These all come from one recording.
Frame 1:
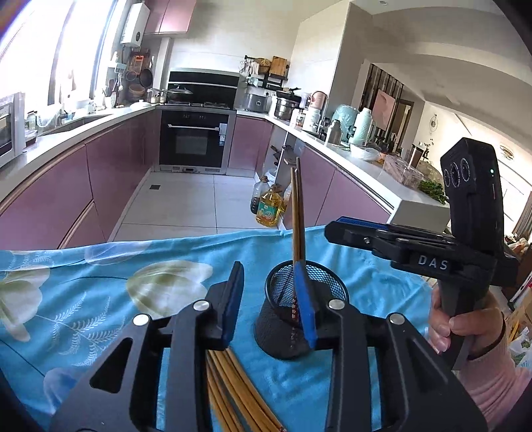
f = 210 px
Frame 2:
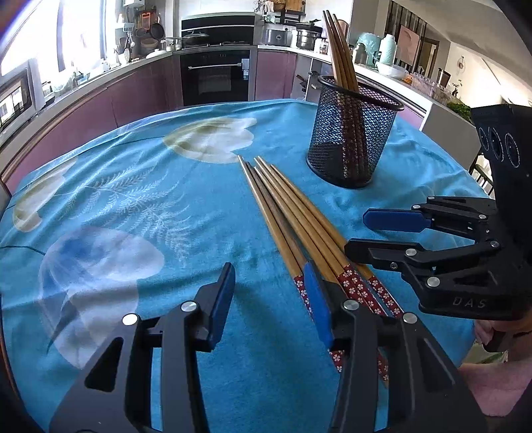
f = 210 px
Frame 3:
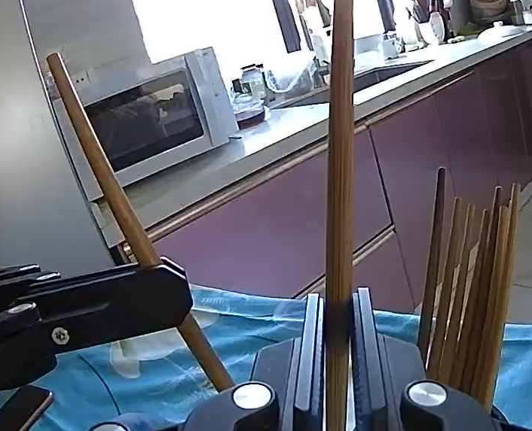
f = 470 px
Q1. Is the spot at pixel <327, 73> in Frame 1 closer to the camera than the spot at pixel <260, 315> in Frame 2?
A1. no

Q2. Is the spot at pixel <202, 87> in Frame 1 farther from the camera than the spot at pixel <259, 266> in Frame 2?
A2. yes

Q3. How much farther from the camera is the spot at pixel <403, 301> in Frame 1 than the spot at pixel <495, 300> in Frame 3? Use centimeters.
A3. 9.5 centimetres

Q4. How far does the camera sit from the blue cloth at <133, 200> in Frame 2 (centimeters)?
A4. 16.4 centimetres

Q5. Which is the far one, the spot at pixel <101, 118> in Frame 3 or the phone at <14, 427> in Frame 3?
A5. the spot at pixel <101, 118> in Frame 3

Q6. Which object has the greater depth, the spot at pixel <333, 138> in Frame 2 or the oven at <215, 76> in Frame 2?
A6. the oven at <215, 76> in Frame 2

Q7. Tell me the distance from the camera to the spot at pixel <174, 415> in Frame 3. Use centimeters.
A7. 43.3 centimetres

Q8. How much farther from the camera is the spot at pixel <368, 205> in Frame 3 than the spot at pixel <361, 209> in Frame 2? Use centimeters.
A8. 107.3 centimetres

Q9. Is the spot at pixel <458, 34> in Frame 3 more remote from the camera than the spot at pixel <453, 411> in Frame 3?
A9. yes

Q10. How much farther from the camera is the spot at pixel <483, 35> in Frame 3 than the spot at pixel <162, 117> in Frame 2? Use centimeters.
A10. 165.9 centimetres

